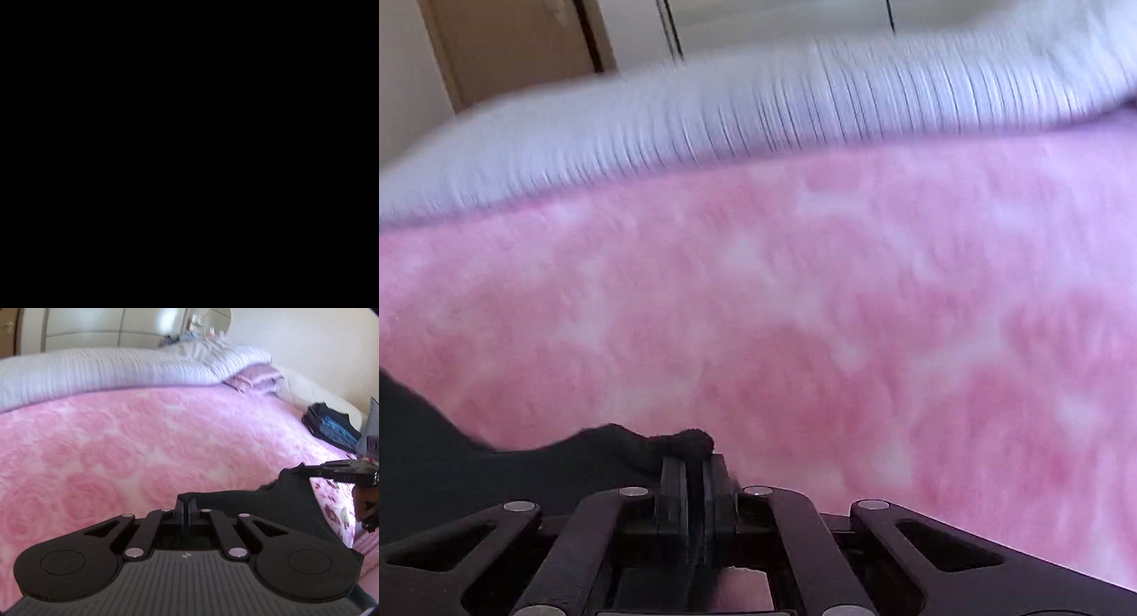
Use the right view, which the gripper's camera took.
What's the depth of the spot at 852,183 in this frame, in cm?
Somewhere near 52.7 cm.
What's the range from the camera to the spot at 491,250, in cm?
Depth: 59.6 cm.
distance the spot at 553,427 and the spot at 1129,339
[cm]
approx 34.2 cm
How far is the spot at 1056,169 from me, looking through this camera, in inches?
I'd estimate 18.8 in.
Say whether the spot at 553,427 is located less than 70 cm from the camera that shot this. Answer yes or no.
Yes
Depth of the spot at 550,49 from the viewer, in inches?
Roughly 77.3 in.
